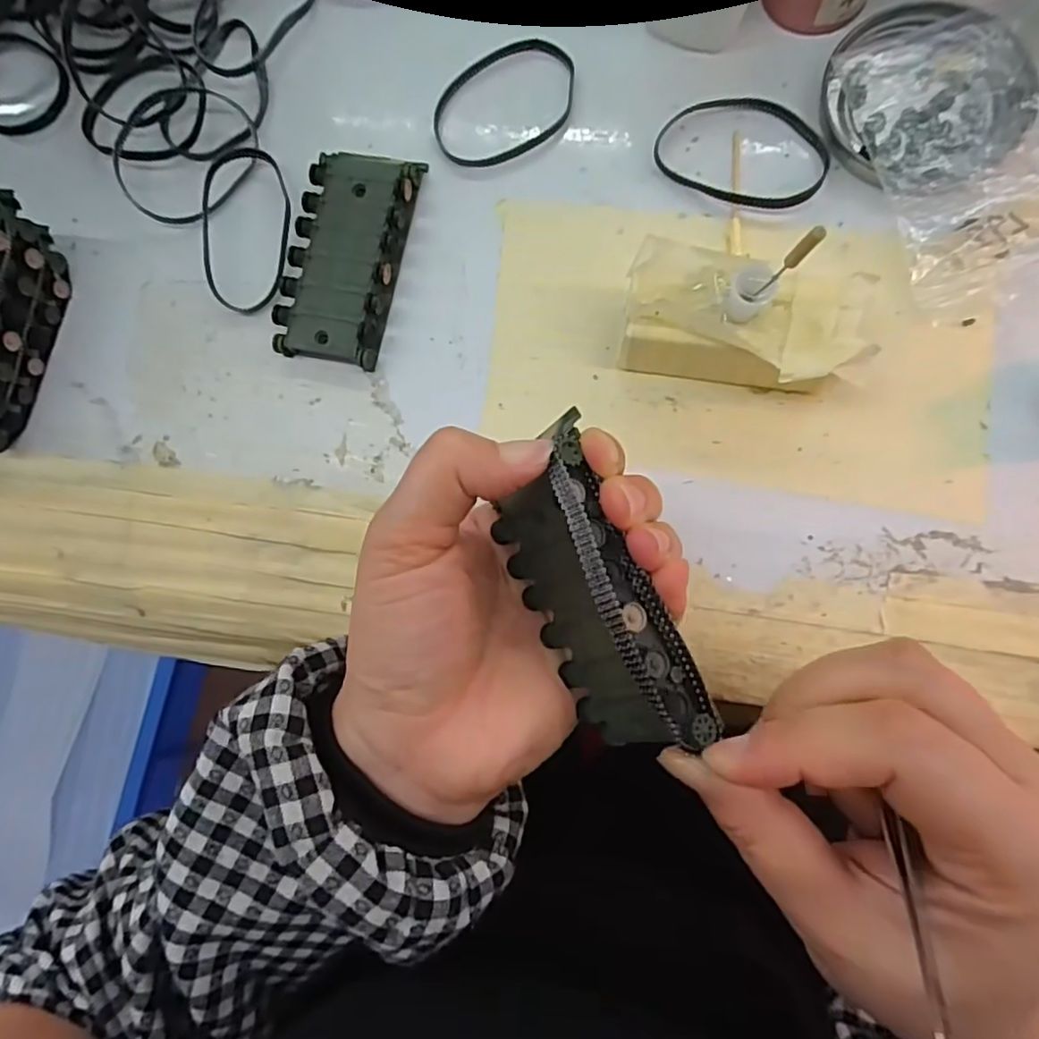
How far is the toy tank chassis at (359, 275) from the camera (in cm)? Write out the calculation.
Endpoints: (371, 155), (319, 358)
Physical size ≈ 8.9 cm
Size in pixels = √((371 − 319)² + (358 − 155)²) = 210 px
Focal length ≈ 620 px
Depth = focal length × physical size / size in pixels = 620 × 8.9 / 210 = 26.3 cm
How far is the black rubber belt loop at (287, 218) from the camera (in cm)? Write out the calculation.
Endpoints: (245, 146), (245, 316)
Physical size ≈ 7.4 cm
Size in pixels = 316 − 146 = 170 px
Depth = focal length × physical size / size in pixels = 620 × 7.4 / 170 = 27.0 cm
